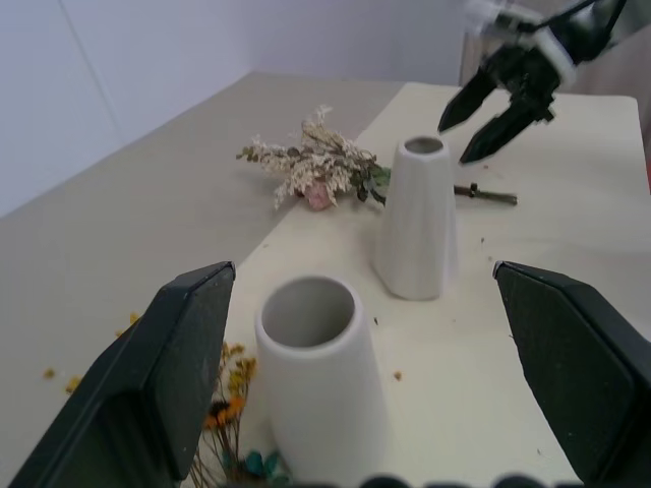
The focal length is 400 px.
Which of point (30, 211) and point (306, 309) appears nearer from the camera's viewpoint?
point (306, 309)

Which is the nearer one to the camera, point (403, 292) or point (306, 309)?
point (306, 309)

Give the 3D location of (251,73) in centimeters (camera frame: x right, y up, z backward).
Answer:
(-17.4, 40.7, -93.1)

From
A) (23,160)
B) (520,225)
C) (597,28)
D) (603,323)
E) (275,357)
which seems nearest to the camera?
(603,323)

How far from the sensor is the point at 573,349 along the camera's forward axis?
0.235 ft

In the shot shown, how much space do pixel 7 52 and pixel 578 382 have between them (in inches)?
27.39

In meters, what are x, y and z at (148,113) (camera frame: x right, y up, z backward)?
(-0.324, 0.244, -0.721)

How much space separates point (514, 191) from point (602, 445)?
1.515 ft

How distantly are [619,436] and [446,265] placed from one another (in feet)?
0.964

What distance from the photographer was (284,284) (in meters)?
0.217

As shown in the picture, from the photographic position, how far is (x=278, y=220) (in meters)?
0.487

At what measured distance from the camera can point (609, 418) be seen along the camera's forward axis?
6.4cm

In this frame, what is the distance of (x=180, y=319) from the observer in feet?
0.229

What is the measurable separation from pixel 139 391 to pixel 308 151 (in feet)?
1.445

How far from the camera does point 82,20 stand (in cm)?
58.5

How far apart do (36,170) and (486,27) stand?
0.613 metres

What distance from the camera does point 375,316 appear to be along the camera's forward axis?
1.184 feet

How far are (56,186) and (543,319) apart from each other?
2.324 feet

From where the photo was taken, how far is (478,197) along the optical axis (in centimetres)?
47.0

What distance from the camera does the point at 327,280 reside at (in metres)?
0.215

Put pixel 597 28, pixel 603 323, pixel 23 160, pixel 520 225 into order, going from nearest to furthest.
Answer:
pixel 603 323
pixel 597 28
pixel 520 225
pixel 23 160

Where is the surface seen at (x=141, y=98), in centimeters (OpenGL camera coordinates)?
(-32.8, 26.5, -70.4)
